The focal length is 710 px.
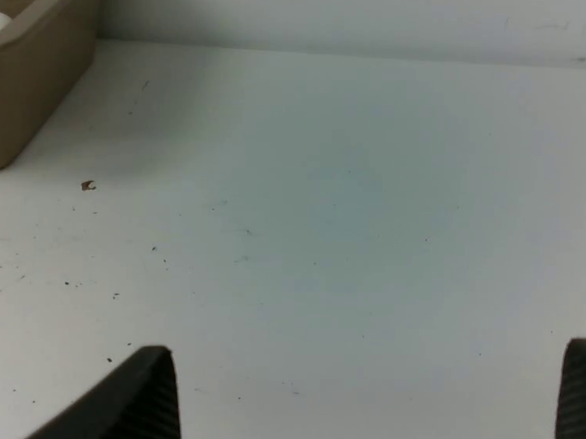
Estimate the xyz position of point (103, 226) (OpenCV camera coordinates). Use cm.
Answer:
(-10.3, 0.4, 39.7)

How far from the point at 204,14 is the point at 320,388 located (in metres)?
0.372

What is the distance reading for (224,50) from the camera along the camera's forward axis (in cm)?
58.3

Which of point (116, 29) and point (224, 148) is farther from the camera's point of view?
point (116, 29)

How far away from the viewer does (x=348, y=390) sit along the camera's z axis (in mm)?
304

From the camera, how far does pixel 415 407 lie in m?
0.296

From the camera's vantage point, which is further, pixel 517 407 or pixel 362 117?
pixel 362 117

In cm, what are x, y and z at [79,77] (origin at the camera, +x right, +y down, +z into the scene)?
(-15.8, -10.6, 53.8)

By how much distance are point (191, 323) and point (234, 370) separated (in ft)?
0.120

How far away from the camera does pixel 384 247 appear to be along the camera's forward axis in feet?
1.251

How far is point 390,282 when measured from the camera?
358 mm

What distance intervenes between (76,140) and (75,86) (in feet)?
0.260

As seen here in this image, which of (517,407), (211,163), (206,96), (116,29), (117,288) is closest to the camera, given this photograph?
(517,407)

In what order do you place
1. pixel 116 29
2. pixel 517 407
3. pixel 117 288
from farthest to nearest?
1. pixel 116 29
2. pixel 117 288
3. pixel 517 407

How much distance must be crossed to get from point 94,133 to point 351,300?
0.226 m

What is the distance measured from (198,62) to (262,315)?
0.289m

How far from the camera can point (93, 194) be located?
1.379 ft

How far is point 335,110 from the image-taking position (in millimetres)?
504

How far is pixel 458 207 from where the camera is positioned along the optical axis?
411mm

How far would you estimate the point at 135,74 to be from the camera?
54.7 cm

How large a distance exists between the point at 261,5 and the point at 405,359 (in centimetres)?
35.2

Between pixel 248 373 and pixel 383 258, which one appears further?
pixel 383 258

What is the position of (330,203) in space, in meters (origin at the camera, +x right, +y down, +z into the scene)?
(0.022, -0.009, 0.414)
